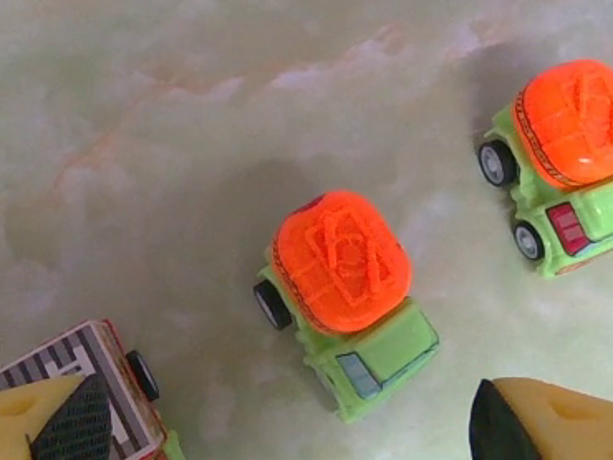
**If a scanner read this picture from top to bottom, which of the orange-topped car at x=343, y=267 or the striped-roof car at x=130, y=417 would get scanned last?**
the striped-roof car

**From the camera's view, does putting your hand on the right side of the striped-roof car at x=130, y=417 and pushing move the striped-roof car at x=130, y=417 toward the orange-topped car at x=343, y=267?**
no

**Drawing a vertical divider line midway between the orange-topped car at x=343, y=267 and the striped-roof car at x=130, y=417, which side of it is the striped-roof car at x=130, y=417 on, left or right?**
left

